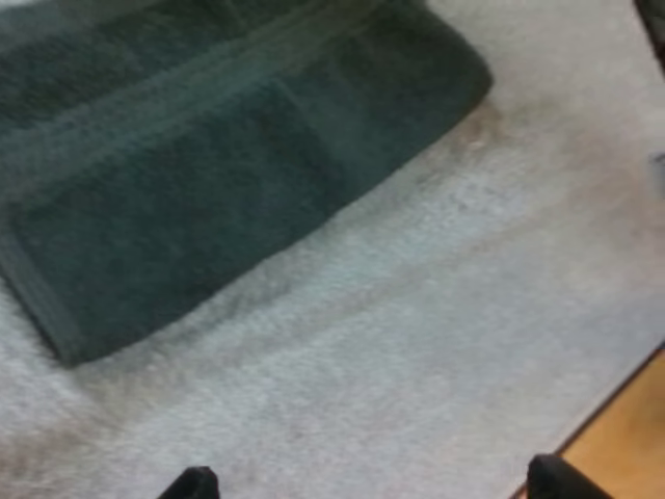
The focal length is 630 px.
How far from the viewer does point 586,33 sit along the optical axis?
1.554 ft

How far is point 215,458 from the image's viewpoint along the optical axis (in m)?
0.252

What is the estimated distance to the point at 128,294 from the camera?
0.798 ft

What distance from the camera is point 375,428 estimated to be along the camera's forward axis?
0.298m

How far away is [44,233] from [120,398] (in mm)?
66

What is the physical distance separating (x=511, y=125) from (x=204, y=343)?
0.810ft

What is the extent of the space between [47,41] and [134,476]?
0.169m

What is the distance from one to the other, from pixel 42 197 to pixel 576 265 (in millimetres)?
316

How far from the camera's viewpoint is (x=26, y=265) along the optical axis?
0.741ft

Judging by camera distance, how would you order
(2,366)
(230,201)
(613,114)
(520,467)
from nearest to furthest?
(2,366), (230,201), (520,467), (613,114)

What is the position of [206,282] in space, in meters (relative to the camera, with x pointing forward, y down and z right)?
(0.263, 0.009, -0.058)

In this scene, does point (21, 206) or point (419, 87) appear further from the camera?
point (419, 87)

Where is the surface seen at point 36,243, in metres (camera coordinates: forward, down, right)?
(0.229, -0.006, -0.111)

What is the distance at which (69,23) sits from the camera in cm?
25.2

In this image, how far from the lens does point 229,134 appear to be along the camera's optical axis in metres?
0.283

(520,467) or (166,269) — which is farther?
(520,467)

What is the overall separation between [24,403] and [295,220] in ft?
0.438

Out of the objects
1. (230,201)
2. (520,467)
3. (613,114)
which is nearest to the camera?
(230,201)

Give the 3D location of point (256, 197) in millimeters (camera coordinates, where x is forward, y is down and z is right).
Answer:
(284, -29, -41)

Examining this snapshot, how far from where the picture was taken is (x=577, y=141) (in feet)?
1.441

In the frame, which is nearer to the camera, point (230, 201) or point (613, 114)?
point (230, 201)

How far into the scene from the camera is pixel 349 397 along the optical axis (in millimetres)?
293

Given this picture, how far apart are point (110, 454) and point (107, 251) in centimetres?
7.5
